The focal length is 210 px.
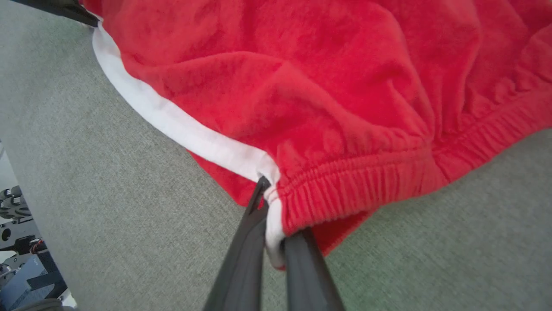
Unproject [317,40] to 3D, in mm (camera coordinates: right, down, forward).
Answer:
(27, -70, 130)

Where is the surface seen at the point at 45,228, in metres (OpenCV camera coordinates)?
(-0.201, 0.064, 0.176)

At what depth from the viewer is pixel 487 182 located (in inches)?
4.56

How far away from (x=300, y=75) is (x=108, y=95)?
0.159m

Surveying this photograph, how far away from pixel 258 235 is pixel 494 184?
0.455 ft

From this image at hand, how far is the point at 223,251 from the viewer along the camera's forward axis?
129 mm

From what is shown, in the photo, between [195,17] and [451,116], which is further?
[195,17]

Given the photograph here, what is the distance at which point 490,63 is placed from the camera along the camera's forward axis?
0.375 feet

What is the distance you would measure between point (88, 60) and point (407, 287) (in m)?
0.293

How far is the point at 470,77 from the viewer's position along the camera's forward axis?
116 millimetres

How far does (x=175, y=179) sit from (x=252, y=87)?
0.080 metres

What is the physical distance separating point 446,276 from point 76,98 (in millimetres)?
295

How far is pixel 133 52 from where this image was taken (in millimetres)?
157

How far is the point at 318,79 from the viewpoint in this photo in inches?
5.03

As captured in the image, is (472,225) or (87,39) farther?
(87,39)

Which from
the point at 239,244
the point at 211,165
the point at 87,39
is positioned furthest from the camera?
the point at 87,39

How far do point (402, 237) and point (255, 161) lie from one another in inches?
3.60

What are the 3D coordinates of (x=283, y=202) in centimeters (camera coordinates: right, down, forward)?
(0.3, 1.7, 7.8)

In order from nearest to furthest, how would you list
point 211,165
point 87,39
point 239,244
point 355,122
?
point 239,244 → point 355,122 → point 211,165 → point 87,39

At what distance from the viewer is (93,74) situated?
0.179 meters

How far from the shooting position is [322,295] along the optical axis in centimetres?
5.3

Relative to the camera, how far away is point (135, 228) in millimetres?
146
